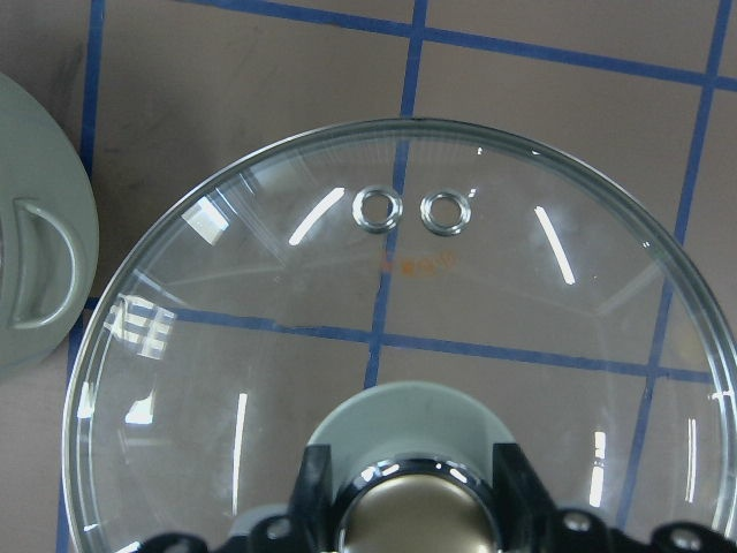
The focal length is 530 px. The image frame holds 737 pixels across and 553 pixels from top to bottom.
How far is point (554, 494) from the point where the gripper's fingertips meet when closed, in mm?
303

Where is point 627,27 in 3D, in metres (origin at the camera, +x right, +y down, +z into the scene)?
(0.193, -0.189, 0.407)

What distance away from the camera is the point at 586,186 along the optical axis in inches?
7.82

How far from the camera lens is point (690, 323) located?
199mm

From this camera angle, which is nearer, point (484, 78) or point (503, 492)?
point (503, 492)

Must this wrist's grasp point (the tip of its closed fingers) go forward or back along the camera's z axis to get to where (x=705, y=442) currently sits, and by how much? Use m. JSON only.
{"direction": "forward", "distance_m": 0.037}

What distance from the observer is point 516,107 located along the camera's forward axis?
0.41m

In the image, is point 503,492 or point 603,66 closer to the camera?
point 503,492

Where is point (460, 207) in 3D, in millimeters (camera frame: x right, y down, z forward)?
(38, -29, 237)

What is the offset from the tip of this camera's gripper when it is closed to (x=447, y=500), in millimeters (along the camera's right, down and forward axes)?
(7, -3, -27)

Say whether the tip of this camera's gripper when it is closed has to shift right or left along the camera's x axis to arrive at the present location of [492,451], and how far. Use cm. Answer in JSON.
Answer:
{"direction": "right", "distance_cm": 2.3}

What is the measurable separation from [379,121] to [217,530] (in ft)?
0.64

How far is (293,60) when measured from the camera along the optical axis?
15.73 inches

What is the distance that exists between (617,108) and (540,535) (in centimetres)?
38.5

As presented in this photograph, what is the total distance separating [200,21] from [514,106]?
0.24 metres

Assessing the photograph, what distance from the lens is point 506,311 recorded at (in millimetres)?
388

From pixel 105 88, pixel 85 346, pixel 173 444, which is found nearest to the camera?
pixel 85 346

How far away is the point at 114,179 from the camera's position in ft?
1.33

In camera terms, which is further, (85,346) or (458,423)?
(85,346)

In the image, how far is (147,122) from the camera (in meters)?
0.40

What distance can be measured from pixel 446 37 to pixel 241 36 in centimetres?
15.3

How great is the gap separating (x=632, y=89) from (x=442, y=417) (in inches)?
14.37

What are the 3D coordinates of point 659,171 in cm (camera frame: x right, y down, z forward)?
(22.6, -8.1, 42.3)

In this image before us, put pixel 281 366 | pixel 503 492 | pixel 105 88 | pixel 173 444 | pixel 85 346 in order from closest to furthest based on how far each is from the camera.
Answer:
pixel 503 492
pixel 85 346
pixel 173 444
pixel 281 366
pixel 105 88

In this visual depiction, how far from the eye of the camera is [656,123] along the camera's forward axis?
41.8cm

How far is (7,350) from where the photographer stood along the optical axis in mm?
314

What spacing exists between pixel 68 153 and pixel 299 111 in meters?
0.16
